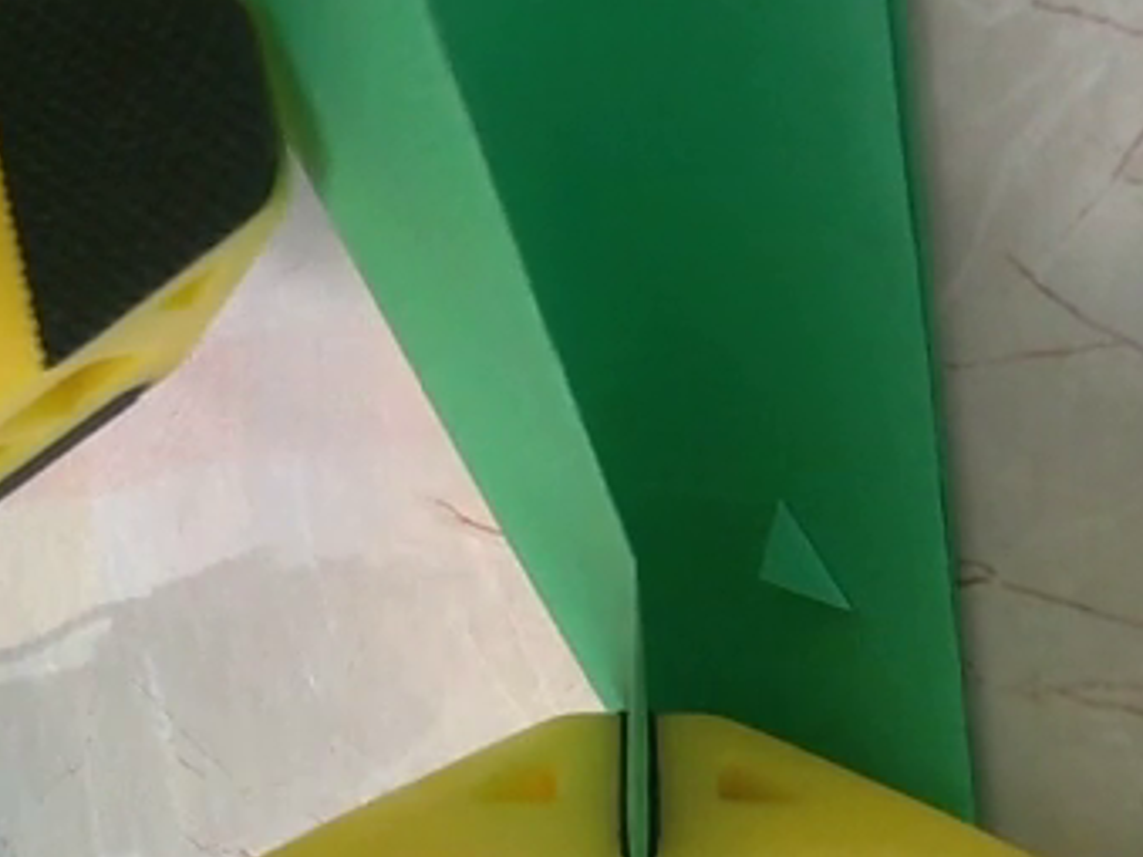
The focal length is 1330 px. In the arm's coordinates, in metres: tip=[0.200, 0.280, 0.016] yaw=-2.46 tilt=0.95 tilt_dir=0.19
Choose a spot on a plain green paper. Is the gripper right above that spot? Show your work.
Plain green paper: at (676, 45)
Spot straight below the gripper: (727, 757)
Offset right in the image ≈ 0.005 m (as if seen from straight overhead; perspective puts the point's pixel left of the landing spot)
Offset up in the image ≈ 0.051 m
Image right, in the arm's axes = (cos(yaw), sin(yaw)) = (cos(-2.46), sin(-2.46)) = (-0.777, -0.630)
Image up, in the arm's axes = (-sin(yaw), cos(yaw)) = (0.630, -0.777)
Move = offset right × image right + offset up × image up = 0.005 × (-0.777, -0.630) + 0.051 × (0.630, -0.777) = (0.028, -0.043) m
New position = tip + move = (0.200, 0.280) + (0.028, -0.043) = (0.228, 0.237) m
Length of the move = √(0.028² + (-0.043)²) = 0.051 m
Lined up (within 0.02 m)? 0.051 ≥ 0.02, so no
